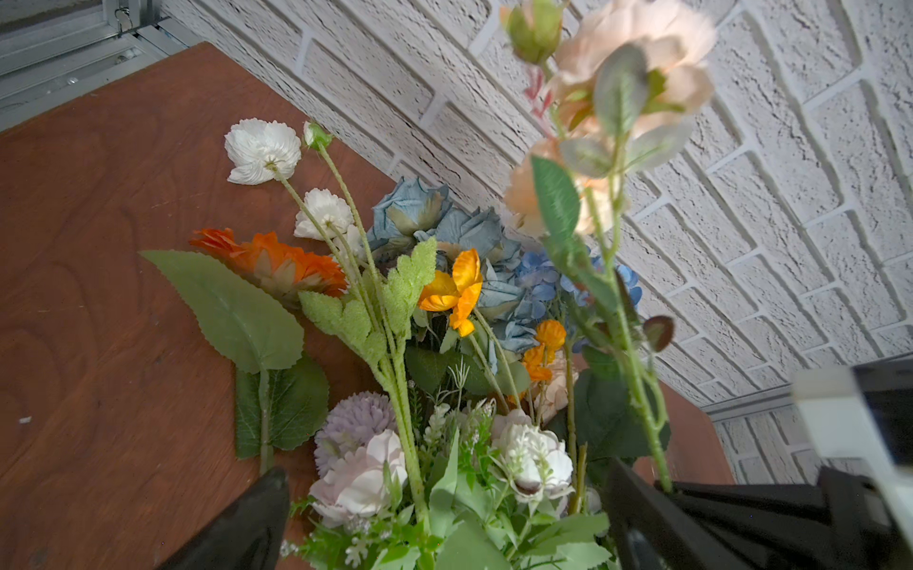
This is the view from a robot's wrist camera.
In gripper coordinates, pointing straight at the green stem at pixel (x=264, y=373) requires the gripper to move down.
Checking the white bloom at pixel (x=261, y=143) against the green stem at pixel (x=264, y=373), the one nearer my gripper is the green stem.
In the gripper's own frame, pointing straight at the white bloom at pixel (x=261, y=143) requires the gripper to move up.
